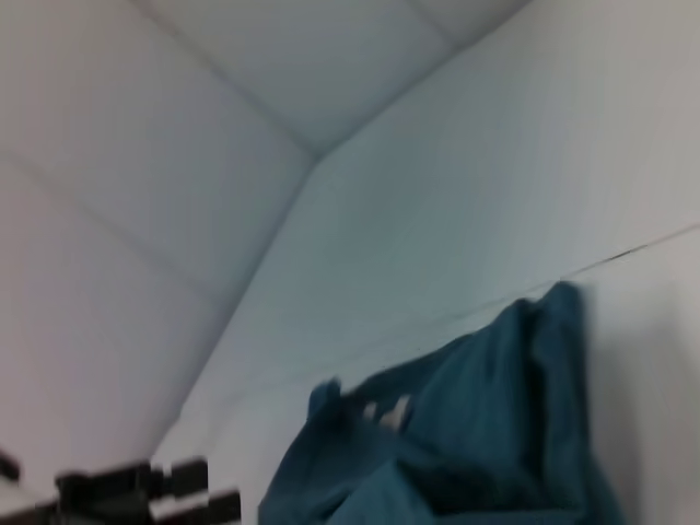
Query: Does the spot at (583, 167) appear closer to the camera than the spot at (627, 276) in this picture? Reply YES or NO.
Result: NO
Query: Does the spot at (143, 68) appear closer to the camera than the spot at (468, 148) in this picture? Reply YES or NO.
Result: NO
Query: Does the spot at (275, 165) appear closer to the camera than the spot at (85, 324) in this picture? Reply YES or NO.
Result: NO
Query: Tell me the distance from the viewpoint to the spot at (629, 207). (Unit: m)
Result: 0.463
